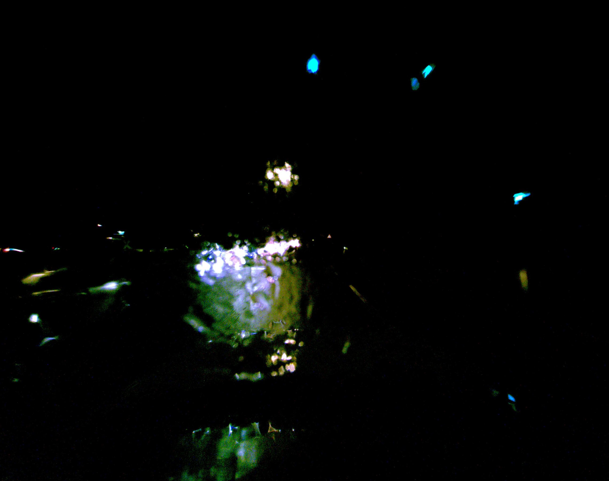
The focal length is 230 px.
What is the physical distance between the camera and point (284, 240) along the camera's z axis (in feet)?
83.8

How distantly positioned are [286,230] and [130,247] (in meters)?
13.9

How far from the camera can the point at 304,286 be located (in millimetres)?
8189

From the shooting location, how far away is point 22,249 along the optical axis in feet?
109

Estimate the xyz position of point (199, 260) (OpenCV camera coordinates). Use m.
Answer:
(-11.06, 2.10, 23.02)

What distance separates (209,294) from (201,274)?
5504mm

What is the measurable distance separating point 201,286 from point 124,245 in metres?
12.2

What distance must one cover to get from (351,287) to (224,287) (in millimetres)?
4521

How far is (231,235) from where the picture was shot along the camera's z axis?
17.4 metres

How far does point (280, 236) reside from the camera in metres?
25.5

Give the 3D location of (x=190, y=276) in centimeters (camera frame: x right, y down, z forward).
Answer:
(-603, 187, 1163)

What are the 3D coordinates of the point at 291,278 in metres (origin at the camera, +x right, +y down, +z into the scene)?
(-0.78, 1.71, 10.14)

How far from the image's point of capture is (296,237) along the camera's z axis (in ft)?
84.6

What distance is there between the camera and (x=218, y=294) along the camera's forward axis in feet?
23.7

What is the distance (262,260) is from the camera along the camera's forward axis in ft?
64.0

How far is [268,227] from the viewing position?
25312mm

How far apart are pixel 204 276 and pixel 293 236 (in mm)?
14601
